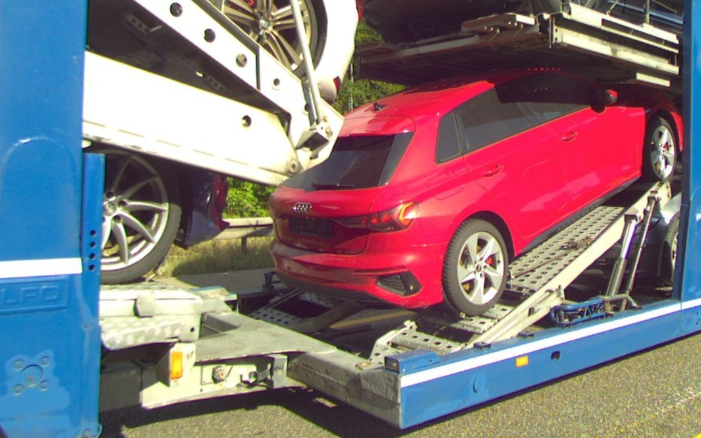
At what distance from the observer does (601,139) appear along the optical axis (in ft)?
17.1

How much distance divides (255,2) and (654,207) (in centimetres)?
389

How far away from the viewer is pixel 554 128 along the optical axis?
4.88 m

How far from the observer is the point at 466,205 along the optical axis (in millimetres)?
4272

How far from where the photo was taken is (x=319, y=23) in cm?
301

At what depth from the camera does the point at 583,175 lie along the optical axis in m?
5.13

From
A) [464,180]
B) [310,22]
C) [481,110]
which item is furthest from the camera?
[481,110]

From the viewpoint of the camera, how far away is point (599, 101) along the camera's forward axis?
17.7 feet

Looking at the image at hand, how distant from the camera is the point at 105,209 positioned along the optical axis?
2.38 m

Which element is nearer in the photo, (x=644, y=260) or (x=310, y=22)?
(x=310, y=22)

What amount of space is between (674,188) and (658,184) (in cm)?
14

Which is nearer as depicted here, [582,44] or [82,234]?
[82,234]

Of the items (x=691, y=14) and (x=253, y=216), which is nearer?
(x=253, y=216)

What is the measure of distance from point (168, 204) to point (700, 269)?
4.49 metres

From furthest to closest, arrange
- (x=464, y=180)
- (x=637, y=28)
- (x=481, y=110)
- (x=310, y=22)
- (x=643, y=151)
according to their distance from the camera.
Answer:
(x=643, y=151)
(x=637, y=28)
(x=481, y=110)
(x=464, y=180)
(x=310, y=22)

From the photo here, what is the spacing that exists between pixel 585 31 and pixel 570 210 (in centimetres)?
130

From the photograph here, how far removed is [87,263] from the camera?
373cm

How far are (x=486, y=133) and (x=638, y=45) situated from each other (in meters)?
1.49

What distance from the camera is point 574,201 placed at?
197 inches

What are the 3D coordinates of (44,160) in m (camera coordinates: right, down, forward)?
(-1.03, -0.19, 2.23)

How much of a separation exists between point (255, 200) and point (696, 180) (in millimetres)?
4011

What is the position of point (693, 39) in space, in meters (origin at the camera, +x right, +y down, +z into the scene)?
(2.87, -1.44, 5.30)

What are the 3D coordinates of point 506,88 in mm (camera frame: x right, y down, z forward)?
(1181, -949, 4843)
